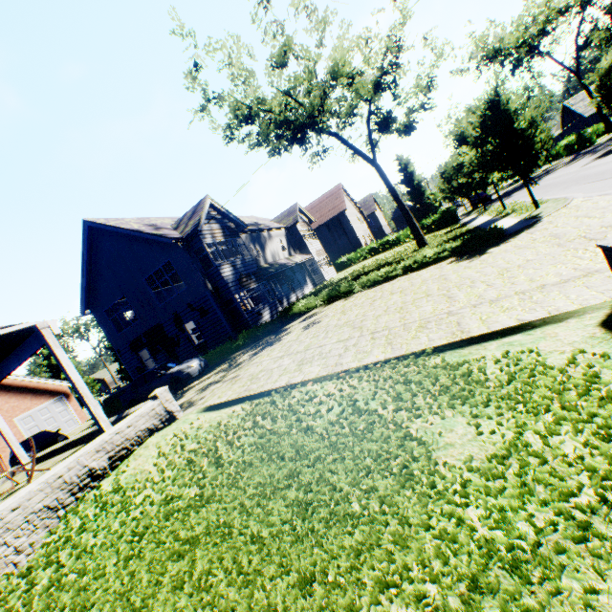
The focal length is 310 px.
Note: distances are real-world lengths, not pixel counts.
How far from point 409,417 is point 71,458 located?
739cm

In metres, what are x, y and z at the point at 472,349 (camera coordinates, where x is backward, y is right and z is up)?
(-5.52, 3.01, -0.78)

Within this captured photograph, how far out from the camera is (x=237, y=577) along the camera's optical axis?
324cm

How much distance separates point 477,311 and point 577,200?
10998 mm

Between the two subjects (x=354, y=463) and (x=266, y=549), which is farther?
(x=354, y=463)

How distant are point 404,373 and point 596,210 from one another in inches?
383

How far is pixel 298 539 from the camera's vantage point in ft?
10.9

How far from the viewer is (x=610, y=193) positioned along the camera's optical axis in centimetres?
1109

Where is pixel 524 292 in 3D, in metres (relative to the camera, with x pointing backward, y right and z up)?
(-6.64, 4.74, 0.30)

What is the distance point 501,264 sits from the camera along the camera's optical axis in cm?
959

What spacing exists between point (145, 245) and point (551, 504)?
819 inches

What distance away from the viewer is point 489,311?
6.48 metres

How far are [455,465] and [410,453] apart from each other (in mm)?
546

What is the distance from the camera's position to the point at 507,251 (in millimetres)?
10828

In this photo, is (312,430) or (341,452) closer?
(341,452)

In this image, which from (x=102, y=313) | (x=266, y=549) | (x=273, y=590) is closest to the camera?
(x=273, y=590)

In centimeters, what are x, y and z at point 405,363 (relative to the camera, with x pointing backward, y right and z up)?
(-591, 193, -112)

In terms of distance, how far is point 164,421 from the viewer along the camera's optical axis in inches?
350

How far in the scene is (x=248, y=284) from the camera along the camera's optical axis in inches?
781

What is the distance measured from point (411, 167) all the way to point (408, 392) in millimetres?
60522

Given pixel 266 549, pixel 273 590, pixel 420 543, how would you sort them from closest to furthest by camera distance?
pixel 420 543, pixel 273 590, pixel 266 549

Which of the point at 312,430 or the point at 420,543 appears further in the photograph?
the point at 312,430

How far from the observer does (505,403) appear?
3881 mm
